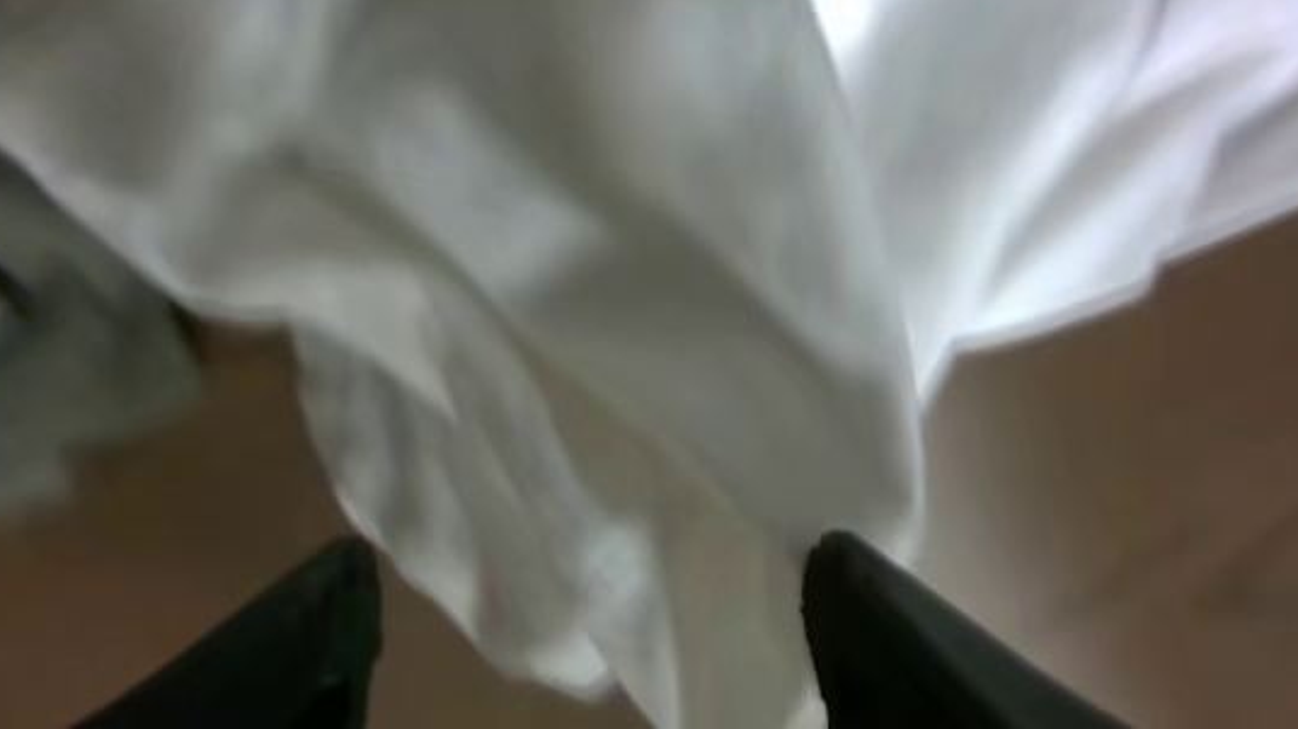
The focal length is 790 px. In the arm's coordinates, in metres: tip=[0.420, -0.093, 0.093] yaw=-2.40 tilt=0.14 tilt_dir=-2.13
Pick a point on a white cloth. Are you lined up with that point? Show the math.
White cloth: pixel (650, 139)
Spot straight below the gripper: (542, 305)
Gap right in the picture ≈ 0.022 m
Gap up in the picture ≈ 0.034 m
Picture right, in the arm's axes = (cos(yaw), sin(yaw)) = (cos(-2.40), sin(-2.40)) = (-0.737, -0.675)
Picture up, in the arm's axes = (-sin(yaw), cos(yaw)) = (0.675, -0.737)
Move = gap right × picture right + gap up × picture up = 0.022 × (-0.737, -0.675) + 0.034 × (0.675, -0.737) = (0.007, -0.040) m
New position = tip + move = (0.420, -0.093) + (0.007, -0.040) = (0.427, -0.133) m
Distance to move = √(0.007² + (-0.040)²) = 0.041 m
Lined up (within 0.02 m)? 0.041 ≥ 0.02, so no
